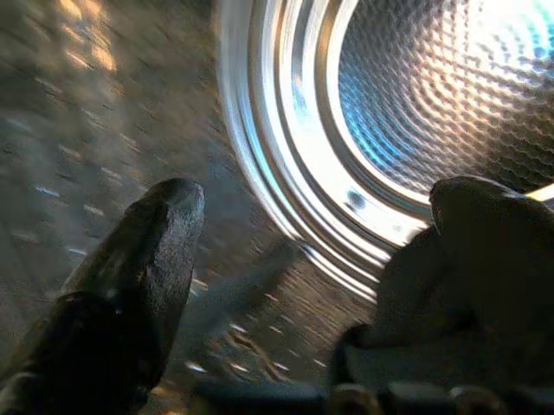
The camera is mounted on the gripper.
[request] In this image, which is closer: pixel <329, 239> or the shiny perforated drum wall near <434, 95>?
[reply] shiny perforated drum wall near <434, 95>
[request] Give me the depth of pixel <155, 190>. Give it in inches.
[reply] 3.2
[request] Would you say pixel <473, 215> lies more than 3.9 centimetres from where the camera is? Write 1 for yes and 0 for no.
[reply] 1
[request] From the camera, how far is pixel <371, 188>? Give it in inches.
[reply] 19.7
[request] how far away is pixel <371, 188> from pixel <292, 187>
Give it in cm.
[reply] 11.5
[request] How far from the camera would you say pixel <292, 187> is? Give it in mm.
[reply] 520
